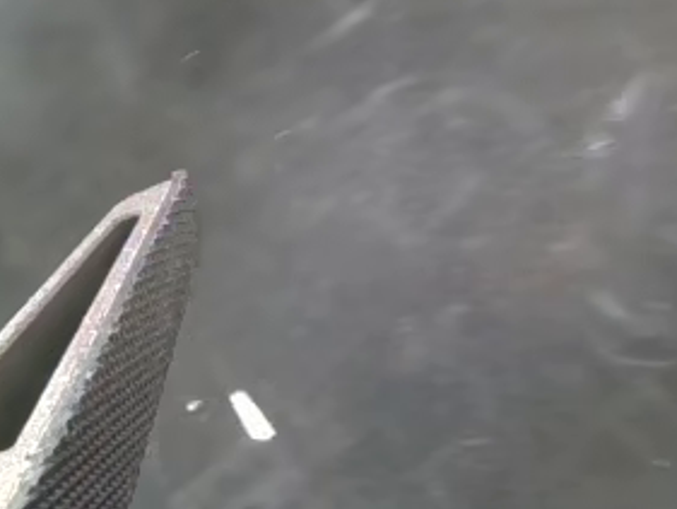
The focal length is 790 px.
### How far into the scene is the spot at (639, 1), counting from the camera?
0.292 meters

### Looking at this photo, what's the depth of the spot at (162, 153)?
0.346 meters

### ok so the spot at (258, 399) and the spot at (126, 126), which one is further away from the camera in this shot
the spot at (126, 126)

### Is the spot at (328, 116) nearer to the point the photo was taken from than the spot at (446, 425)? Write 1 for yes and 0 for no.
0

### What depth would a depth sensor at the camera report for the spot at (283, 160)?
0.324 meters

### Quick check: how far is the spot at (126, 126) from the spot at (162, 153)?
0.024 meters

